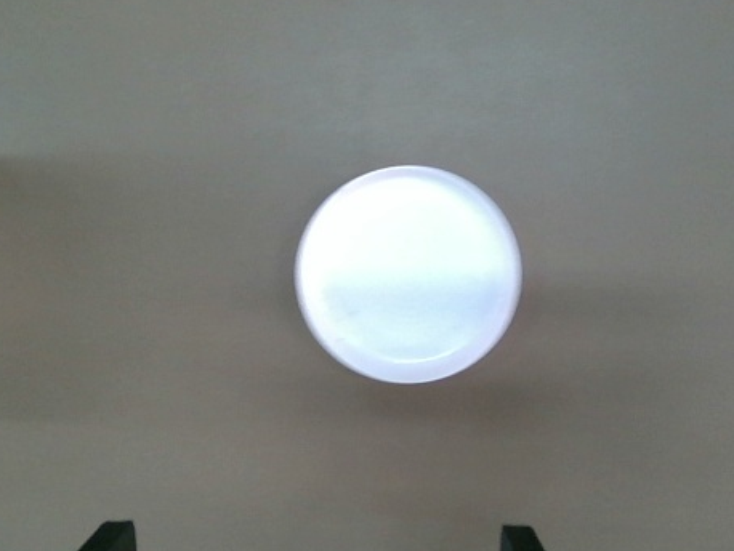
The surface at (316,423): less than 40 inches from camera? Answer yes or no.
yes
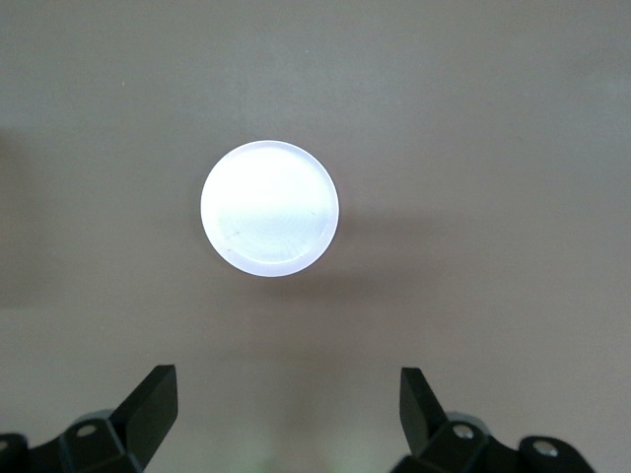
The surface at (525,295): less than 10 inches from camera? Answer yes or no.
no
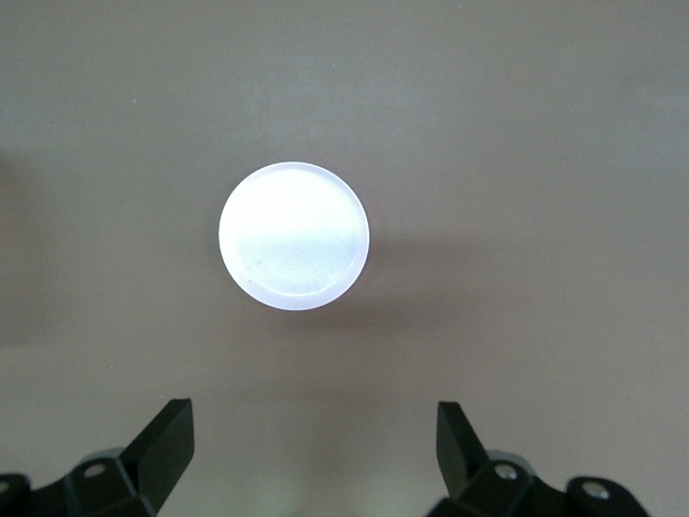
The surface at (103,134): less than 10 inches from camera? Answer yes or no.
no
